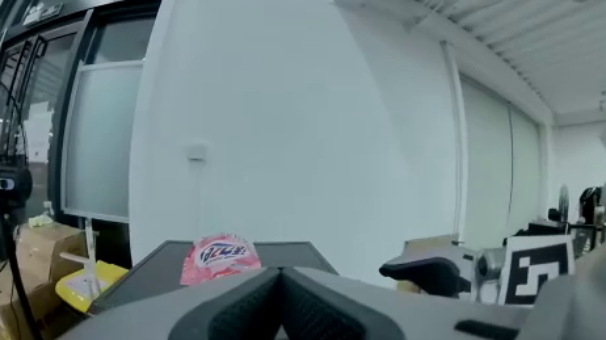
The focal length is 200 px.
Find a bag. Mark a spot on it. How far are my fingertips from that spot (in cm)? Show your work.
Where the fingertips would meet: pixel (294, 266), depth ≈ 11.0 cm
Bag: pixel (219, 255), depth ≈ 52.5 cm
Ahead = object depth - fingertip depth = 52.5 - 11.0 = 41.5 cm
Right of the fingertips ≈ -18.1 cm
Down from the fingertips ≈ 17.4 cm
Distance = √(ahead² + right² + down²) = √(41.5² + (-18.1)² + 17.4²) = 48.5 cm
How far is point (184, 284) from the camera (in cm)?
42.4
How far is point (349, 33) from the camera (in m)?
1.133
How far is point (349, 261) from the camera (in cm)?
113.9
